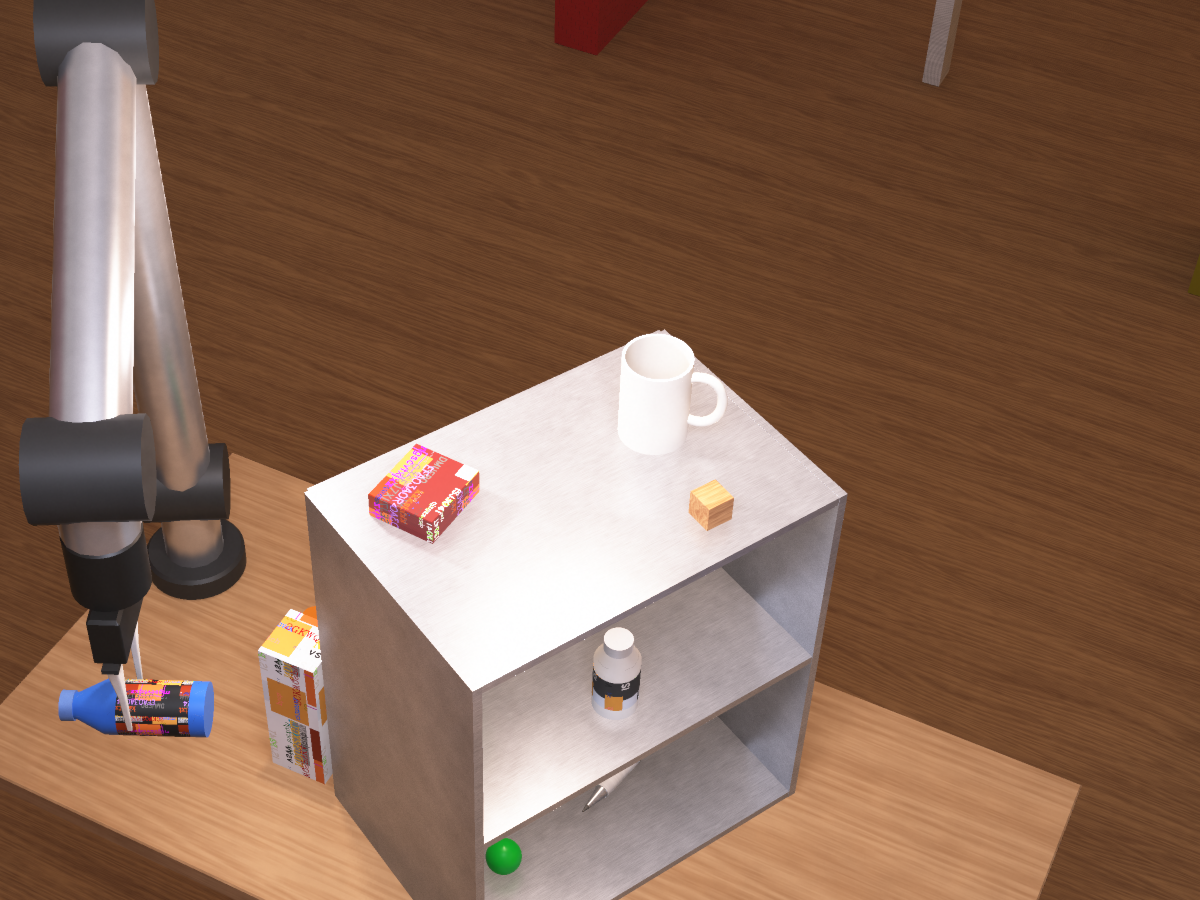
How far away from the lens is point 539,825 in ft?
7.129

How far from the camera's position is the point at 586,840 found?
2.161 metres

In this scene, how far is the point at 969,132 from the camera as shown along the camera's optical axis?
438.8 centimetres

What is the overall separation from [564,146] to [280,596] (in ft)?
6.846

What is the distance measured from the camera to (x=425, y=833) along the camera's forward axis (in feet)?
6.481

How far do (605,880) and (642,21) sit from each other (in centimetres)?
296.8

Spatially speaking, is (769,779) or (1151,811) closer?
(769,779)

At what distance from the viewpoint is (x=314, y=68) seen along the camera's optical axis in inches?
176.41

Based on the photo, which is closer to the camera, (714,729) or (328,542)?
(328,542)

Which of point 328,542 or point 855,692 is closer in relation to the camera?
point 328,542

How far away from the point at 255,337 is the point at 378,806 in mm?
1872

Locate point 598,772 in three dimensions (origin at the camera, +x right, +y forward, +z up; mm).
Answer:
(-2, 1933, -322)

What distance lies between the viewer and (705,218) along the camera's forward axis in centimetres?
412.2

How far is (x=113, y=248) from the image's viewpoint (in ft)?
5.624

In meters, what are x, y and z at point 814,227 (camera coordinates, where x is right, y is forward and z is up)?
(0.456, 4.112, 0.473)

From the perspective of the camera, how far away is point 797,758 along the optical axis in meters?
2.178

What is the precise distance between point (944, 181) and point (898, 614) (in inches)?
50.73
